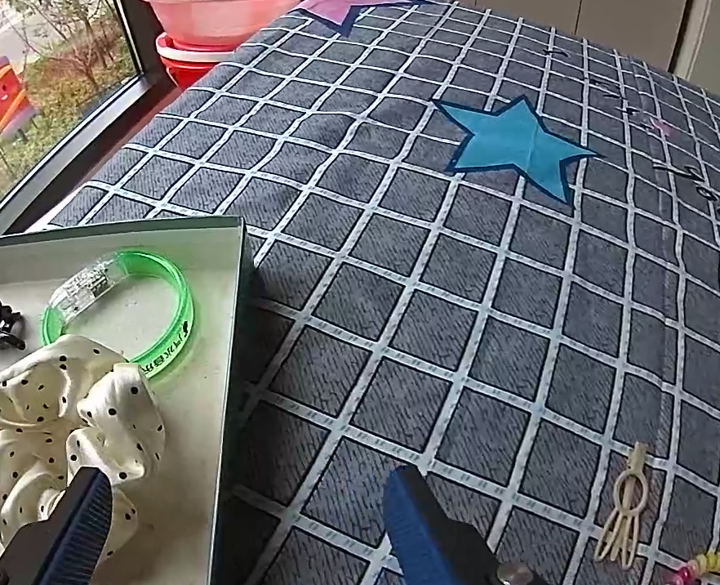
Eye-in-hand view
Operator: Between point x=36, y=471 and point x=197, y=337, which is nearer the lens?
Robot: point x=36, y=471
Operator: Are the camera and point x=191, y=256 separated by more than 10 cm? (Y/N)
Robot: Y
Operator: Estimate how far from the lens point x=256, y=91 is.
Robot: 37.4 cm
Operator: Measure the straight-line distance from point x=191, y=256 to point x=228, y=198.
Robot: 6.3 cm
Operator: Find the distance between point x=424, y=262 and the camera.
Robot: 26.6 cm
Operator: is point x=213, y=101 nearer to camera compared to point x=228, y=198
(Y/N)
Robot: N
